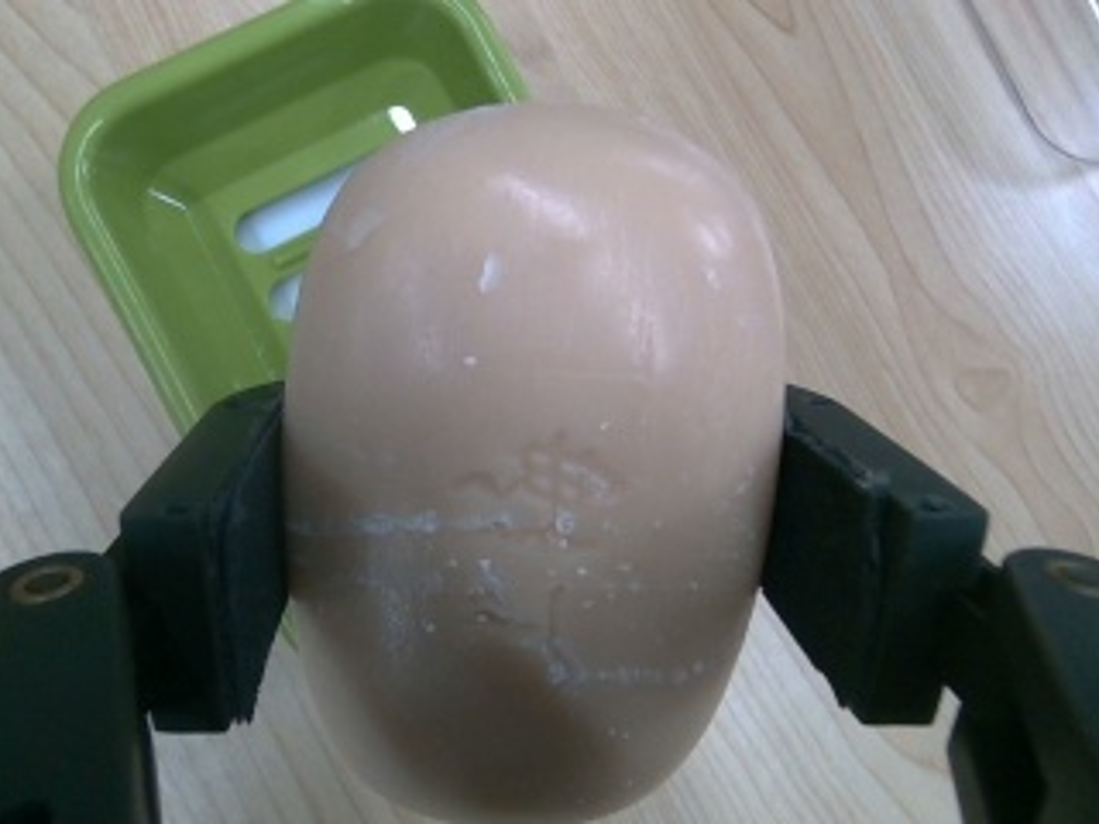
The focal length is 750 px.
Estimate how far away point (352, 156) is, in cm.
17.3
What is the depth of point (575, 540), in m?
0.068
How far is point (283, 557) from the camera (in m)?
0.083
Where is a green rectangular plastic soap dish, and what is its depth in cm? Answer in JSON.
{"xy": [218, 145], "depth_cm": 16.4}
